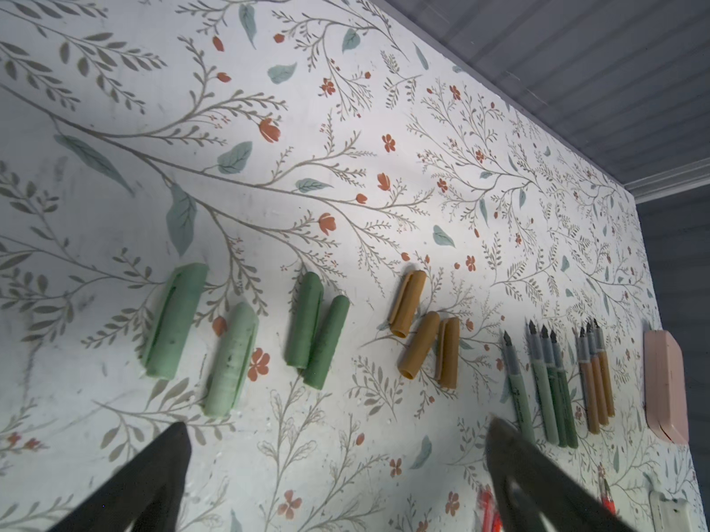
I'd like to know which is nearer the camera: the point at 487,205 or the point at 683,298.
The point at 487,205.
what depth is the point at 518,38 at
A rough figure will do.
Approx. 40 centimeters.
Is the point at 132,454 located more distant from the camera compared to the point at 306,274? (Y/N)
N.
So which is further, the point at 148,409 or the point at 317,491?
The point at 317,491.
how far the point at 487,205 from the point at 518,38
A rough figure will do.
Approx. 22 centimeters.
